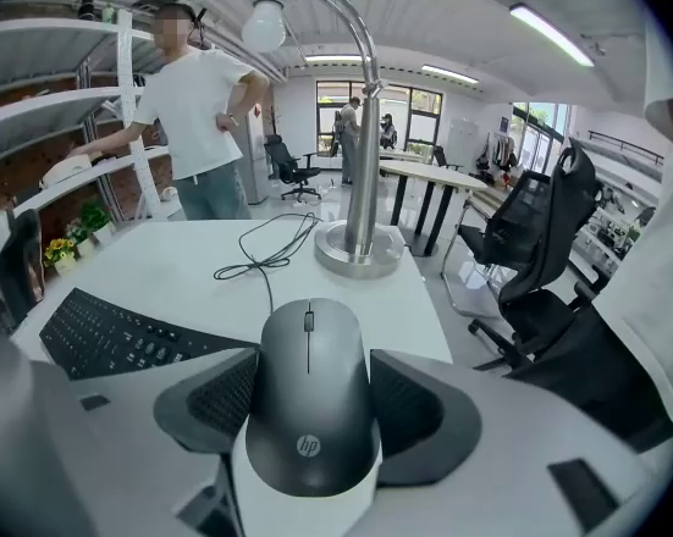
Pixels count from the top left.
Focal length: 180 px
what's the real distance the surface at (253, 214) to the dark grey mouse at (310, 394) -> Roughly 269.9 cm in a straight line.
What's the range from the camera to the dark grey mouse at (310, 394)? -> Close to 7.3 cm.
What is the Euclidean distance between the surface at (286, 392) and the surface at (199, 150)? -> Somewhere around 102.1 cm.
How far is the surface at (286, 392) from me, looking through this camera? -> I'd say 7.4 cm.
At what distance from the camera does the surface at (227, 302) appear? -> That's 21.9 cm.
